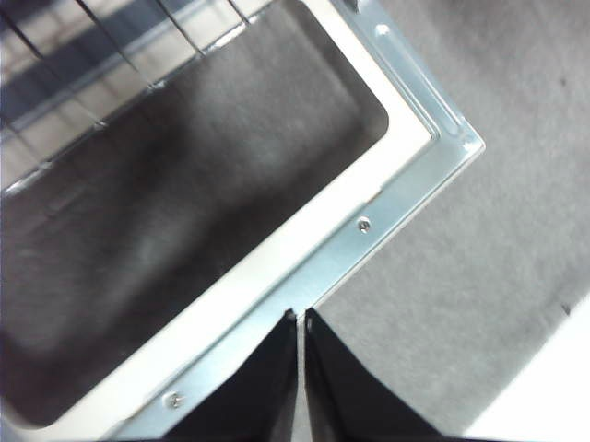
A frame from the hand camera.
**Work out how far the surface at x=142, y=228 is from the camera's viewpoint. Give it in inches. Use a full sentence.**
In camera coordinates, the surface at x=142, y=228 has a depth of 8.9 inches.

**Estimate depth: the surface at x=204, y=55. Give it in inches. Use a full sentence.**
Along the camera's viewing axis, the surface at x=204, y=55 is 9.4 inches out.

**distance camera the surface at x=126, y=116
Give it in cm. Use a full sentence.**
The surface at x=126, y=116 appears at a camera distance of 22.8 centimetres.

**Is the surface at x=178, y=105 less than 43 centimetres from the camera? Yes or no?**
Yes.

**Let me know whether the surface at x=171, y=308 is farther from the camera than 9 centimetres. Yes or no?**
Yes.

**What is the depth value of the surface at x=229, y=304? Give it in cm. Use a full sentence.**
From the lens, the surface at x=229, y=304 is about 19.3 centimetres away.

